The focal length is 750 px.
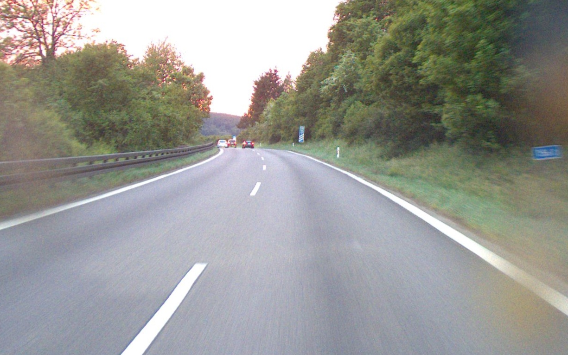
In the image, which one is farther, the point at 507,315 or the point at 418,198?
the point at 418,198

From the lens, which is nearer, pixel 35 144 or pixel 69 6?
pixel 35 144

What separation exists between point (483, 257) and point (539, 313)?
3.22m

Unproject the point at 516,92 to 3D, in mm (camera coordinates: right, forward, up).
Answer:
(7686, 24217, 2680)

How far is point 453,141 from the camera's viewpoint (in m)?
34.0

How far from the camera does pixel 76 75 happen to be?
56282 millimetres

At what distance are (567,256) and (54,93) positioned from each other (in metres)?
52.2

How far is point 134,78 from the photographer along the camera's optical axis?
63.1m

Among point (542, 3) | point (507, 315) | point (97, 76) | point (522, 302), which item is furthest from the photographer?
point (97, 76)

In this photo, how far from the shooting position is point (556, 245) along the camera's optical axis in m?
9.76

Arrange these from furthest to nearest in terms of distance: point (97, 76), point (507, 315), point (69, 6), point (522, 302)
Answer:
point (69, 6) > point (97, 76) > point (522, 302) > point (507, 315)

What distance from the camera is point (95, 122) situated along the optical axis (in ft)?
185

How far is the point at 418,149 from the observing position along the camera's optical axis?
1575 inches

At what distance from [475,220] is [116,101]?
51675 millimetres

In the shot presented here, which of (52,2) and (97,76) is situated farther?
(52,2)

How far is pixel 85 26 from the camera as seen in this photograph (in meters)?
70.0

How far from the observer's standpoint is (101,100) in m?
57.0

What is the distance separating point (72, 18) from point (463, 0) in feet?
153

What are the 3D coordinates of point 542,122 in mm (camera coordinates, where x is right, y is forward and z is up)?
(9535, 27096, 1936)

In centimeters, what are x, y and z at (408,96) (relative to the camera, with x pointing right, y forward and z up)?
(686, 4074, 425)

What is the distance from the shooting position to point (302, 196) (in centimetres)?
1995

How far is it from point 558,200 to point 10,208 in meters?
10.6

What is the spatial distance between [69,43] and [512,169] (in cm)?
4839
